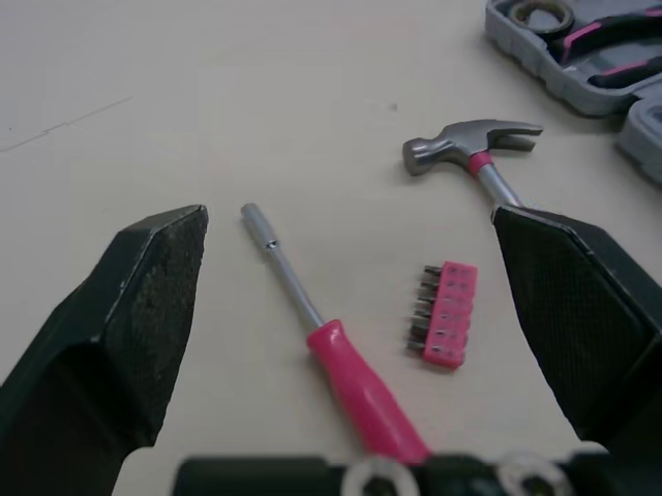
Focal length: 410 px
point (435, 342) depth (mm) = 168
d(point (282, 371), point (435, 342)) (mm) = 65
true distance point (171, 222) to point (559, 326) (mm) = 73
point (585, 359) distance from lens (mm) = 65
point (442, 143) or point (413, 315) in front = point (413, 315)
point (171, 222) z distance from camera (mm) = 76
